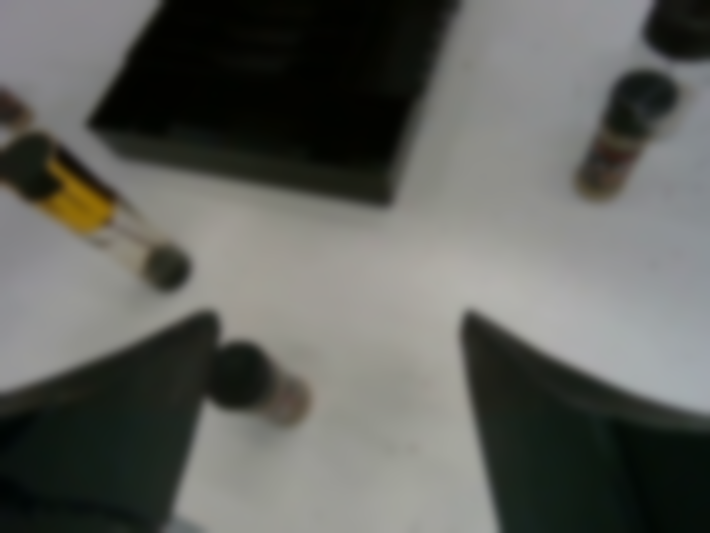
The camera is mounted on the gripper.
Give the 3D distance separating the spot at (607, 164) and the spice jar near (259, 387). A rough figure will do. 12 inches.
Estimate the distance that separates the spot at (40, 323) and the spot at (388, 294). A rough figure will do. 13 inches.
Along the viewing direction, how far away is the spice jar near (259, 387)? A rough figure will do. 10 inches.
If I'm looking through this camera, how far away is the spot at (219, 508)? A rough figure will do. 13 inches.
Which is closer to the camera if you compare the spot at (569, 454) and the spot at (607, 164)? The spot at (569, 454).
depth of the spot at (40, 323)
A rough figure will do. 17 inches.
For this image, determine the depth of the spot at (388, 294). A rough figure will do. 15 inches.
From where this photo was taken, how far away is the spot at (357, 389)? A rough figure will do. 14 inches.
